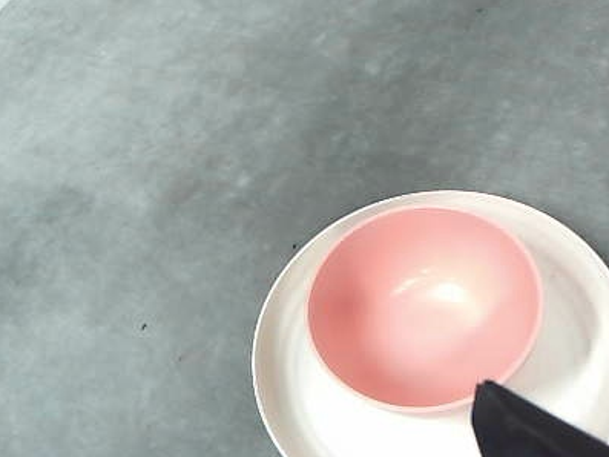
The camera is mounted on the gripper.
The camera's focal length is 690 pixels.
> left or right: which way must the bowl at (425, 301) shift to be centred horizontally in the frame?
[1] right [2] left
[2] left
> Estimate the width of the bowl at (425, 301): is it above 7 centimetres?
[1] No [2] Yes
[2] Yes
